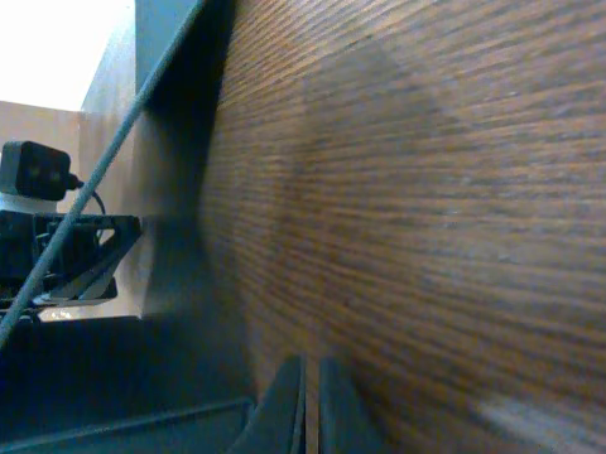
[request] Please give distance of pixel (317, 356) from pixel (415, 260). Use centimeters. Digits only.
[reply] 4.4
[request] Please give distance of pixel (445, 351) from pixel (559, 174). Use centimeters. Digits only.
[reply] 3.7
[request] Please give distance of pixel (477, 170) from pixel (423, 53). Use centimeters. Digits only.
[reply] 2.7
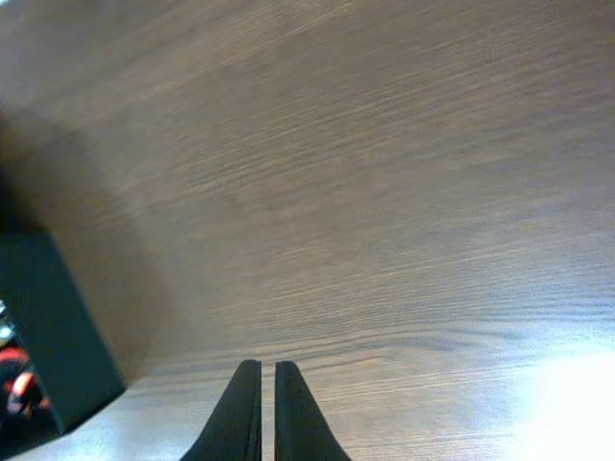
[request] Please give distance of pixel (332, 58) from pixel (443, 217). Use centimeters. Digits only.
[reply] 15.2
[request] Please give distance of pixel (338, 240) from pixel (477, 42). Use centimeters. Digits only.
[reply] 17.7
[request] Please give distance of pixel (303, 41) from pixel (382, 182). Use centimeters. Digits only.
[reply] 13.1
